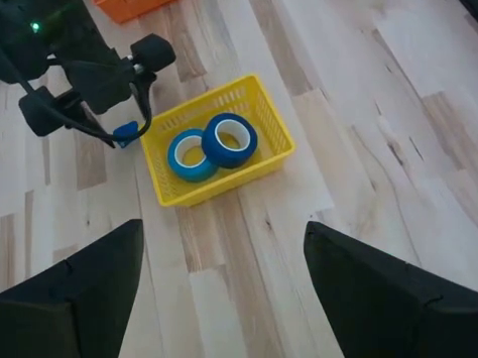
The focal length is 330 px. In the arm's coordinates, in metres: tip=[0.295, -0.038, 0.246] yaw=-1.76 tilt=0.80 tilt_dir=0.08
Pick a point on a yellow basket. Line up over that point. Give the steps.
Yellow basket: at (241, 99)
Going straight down, the gripper lands at: (271, 291)
Gap right in the image ≈ -0.013 m
Gap up in the image ≈ 0.218 m
Image right, in the arm's axes = (cos(yaw), sin(yaw)) = (cos(-1.76), sin(-1.76)) = (-0.188, -0.982)
Image up, in the arm's axes = (-sin(yaw), cos(yaw)) = (0.982, -0.188)
Move = gap right × image right + gap up × image up = -0.013 × (-0.188, -0.982) + 0.218 × (0.982, -0.188) = (0.217, -0.028) m
Target = tip + move = (0.295, -0.038) + (0.217, -0.028) = (0.512, -0.066) m
Distance to move = √(0.217² + (-0.028)²) = 0.219 m
Already lined up (within 0.02 m)? 0.219 ≥ 0.02, so no
